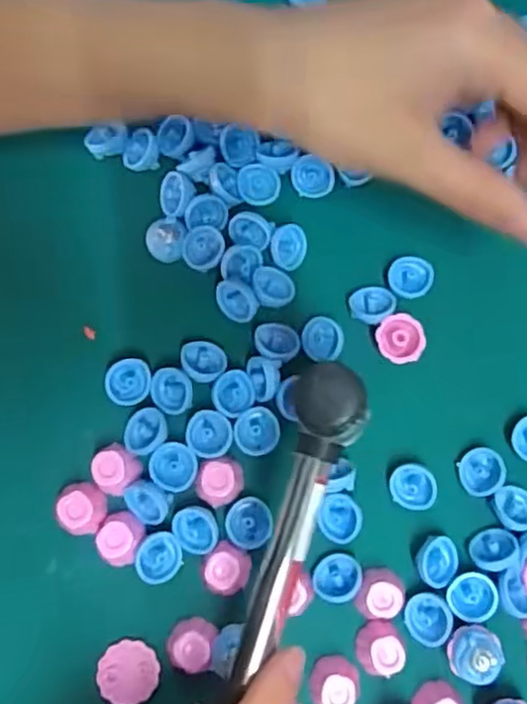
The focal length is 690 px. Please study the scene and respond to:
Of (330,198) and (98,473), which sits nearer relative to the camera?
(98,473)

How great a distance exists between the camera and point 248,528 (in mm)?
282

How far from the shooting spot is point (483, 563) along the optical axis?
275mm

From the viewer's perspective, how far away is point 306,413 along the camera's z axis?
21.3cm

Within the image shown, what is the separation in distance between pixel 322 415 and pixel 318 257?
11.5 cm

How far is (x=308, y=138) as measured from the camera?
235 millimetres

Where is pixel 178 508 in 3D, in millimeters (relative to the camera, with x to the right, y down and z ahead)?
(-34, 63, 285)

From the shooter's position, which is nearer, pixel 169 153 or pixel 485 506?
pixel 485 506

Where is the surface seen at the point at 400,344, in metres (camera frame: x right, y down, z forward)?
(0.059, -0.003, 0.290)

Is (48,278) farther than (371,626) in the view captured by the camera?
Yes

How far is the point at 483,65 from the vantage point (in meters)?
0.210

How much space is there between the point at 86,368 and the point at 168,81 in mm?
128

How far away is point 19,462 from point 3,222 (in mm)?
106

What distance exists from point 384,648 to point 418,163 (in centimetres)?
18.2

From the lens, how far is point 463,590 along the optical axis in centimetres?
27.8

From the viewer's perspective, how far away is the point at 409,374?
0.985ft

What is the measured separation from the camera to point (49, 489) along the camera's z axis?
0.294m

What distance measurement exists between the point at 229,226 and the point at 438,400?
11.9 cm

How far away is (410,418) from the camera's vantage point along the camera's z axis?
295mm

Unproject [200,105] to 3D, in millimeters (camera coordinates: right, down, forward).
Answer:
(-21, -85, 242)

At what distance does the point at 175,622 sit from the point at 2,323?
14.7 centimetres
